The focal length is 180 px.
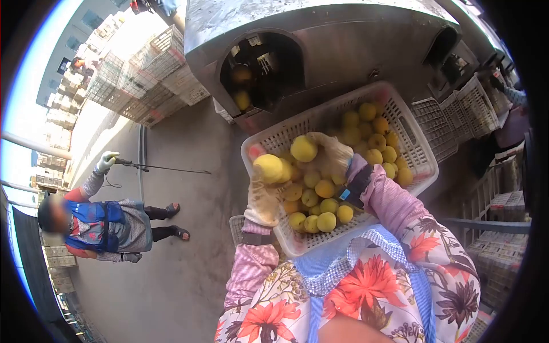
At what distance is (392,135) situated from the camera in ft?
1.564

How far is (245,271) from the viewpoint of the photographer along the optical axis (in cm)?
30.1

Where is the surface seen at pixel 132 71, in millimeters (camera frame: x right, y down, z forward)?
(-1507, -1124, 1250)

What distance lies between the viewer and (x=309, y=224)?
0.510 m

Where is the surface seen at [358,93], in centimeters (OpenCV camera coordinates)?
(27.4, -24.1, 44.6)

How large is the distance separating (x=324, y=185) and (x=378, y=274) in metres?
0.395

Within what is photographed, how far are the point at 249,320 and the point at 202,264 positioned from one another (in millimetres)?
1634

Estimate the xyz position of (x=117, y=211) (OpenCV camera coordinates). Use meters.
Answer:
(-0.976, 0.251, 0.802)

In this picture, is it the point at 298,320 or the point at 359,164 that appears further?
the point at 359,164

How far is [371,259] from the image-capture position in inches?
7.70

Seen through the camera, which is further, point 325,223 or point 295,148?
point 325,223

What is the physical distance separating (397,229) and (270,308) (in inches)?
10.73

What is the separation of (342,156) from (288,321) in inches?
12.64

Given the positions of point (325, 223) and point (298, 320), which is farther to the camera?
point (325, 223)

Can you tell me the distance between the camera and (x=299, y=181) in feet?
1.956

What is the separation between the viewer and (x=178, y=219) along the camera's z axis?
1.659 metres

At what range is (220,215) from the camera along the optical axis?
1.525 metres

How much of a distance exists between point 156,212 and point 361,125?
157.8 cm

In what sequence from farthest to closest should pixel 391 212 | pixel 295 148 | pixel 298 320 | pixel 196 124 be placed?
1. pixel 196 124
2. pixel 295 148
3. pixel 391 212
4. pixel 298 320

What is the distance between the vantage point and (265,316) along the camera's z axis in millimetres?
181

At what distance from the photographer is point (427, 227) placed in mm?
188

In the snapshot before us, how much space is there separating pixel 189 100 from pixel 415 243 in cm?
206.2

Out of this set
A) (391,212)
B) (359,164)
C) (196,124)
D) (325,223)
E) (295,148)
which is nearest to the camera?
(391,212)
